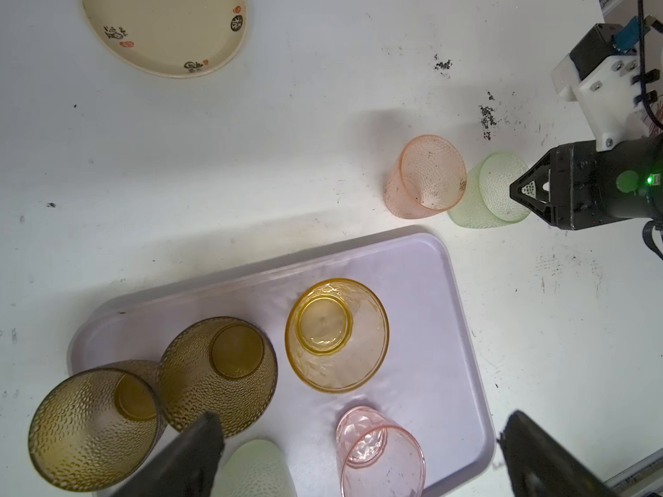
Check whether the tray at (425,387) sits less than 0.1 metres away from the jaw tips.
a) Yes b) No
b
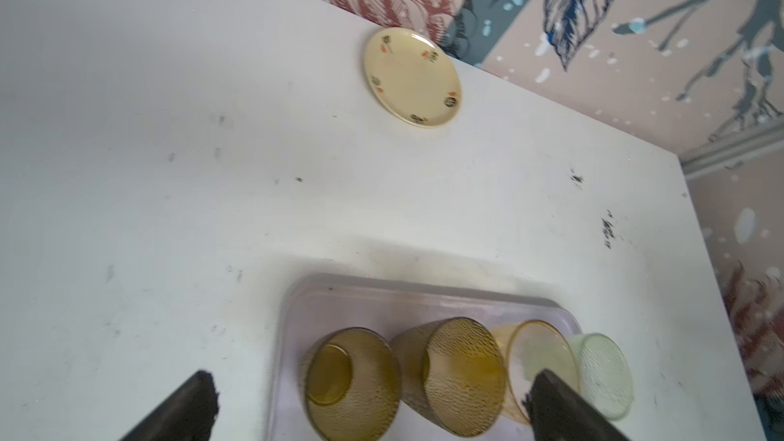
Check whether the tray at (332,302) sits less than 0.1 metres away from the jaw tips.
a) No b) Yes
a
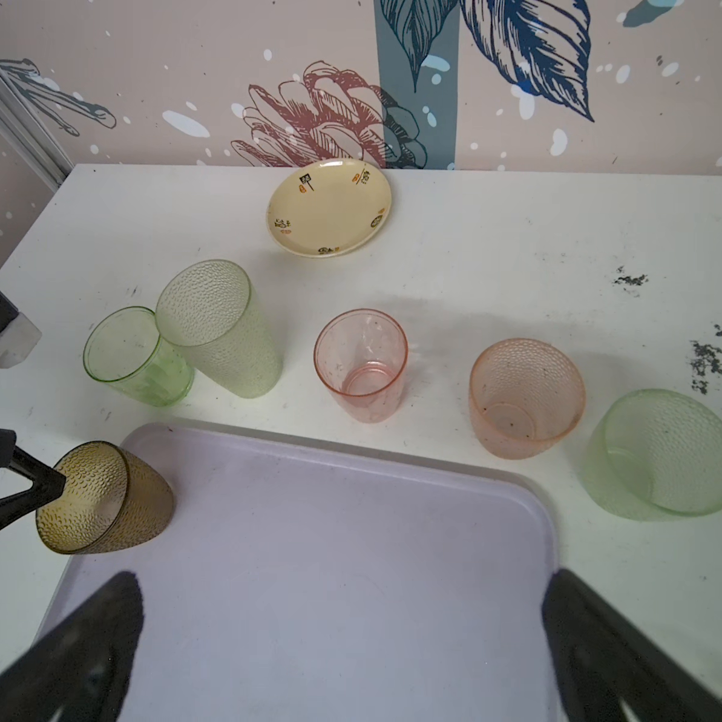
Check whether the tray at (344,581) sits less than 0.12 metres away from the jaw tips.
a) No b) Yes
a
